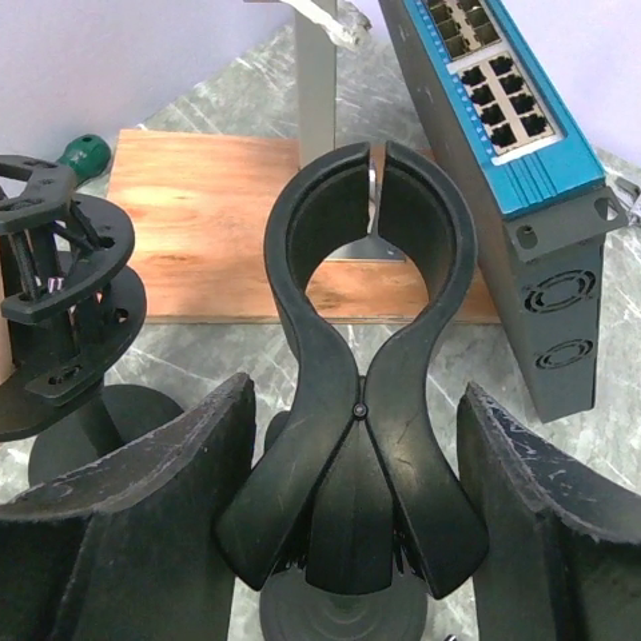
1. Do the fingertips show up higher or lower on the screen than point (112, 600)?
higher
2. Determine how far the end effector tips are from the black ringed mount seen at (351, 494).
~0.04 m
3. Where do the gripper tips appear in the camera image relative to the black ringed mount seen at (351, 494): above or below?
above
